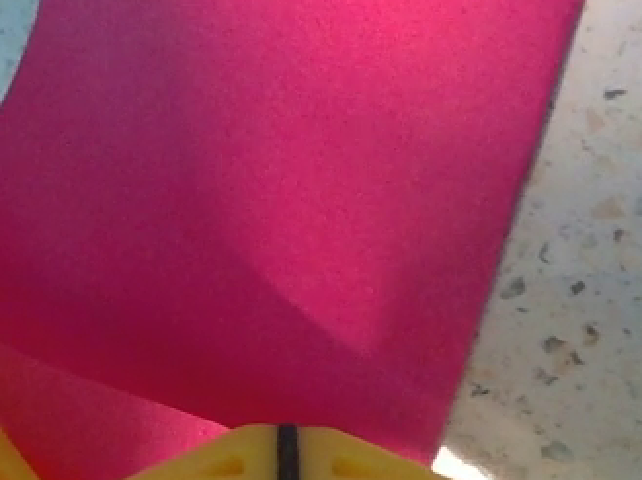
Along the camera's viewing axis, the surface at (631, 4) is 3.3 inches out.
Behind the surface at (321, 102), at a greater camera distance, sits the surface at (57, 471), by 1.7 inches.
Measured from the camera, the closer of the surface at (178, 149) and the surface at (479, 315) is the surface at (479, 315).
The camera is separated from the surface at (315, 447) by 3.3 inches.
